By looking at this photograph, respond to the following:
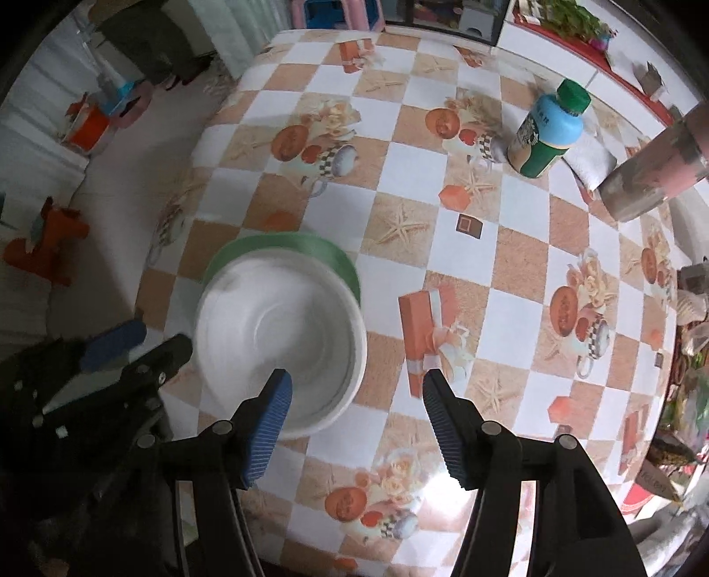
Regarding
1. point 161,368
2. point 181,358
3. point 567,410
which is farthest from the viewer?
point 567,410

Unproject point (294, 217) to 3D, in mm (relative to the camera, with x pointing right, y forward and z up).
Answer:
(-57, 252, 68)

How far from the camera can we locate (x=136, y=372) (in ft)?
0.292

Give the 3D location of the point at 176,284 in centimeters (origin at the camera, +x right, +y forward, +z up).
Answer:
(-19.0, 24.8, 0.7)

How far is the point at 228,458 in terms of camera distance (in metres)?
0.063

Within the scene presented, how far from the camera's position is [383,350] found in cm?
22.7

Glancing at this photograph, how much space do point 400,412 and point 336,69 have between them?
41.0cm

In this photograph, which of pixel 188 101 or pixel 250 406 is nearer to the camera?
pixel 250 406

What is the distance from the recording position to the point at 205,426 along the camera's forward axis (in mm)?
229

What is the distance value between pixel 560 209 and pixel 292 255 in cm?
28.1

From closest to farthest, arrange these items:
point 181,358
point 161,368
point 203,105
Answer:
point 161,368
point 181,358
point 203,105

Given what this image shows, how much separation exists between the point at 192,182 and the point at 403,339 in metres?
0.289

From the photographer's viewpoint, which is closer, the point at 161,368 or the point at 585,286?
the point at 161,368

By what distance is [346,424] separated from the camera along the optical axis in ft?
0.722

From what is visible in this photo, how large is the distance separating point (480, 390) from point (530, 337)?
0.071m

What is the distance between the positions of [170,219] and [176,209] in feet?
0.044

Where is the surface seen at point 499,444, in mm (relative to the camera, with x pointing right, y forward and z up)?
(43, 64, -46)

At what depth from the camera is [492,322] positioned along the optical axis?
222 mm

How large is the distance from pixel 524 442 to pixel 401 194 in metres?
0.228

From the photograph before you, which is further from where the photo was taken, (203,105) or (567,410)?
(203,105)

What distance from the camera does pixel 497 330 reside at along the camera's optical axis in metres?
0.221

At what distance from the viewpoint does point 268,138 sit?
0.266 m

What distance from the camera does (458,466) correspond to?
0.218 ft
